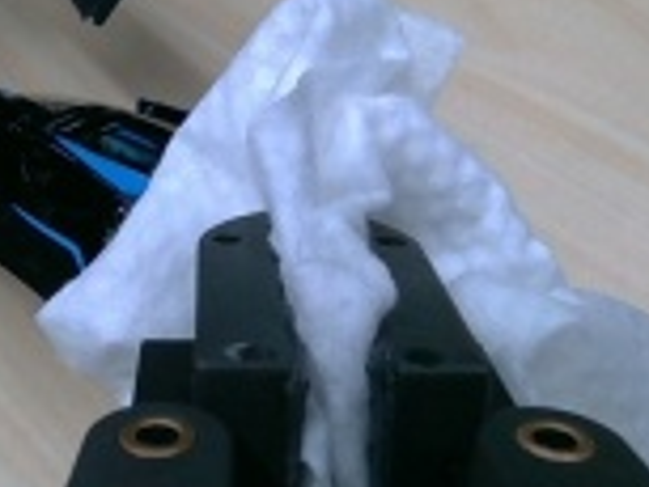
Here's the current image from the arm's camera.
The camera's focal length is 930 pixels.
Prompt: am i right that the point at <277, 82> is further from camera than the point at <137, 442>
Response: Yes

Prompt: Is the camera more than 0.22m away from the crumpled white wipe at <349, 112>?
Response: No

Prompt: Which sits closer to the camera, the point at <502, 222> or the point at <434, 459>, in this frame?
Response: The point at <434, 459>

Prompt: Calculate the distance from the point at <621, 467> to the crumpled white wipe at <349, 112>. Round it.
Response: Approx. 0.05m

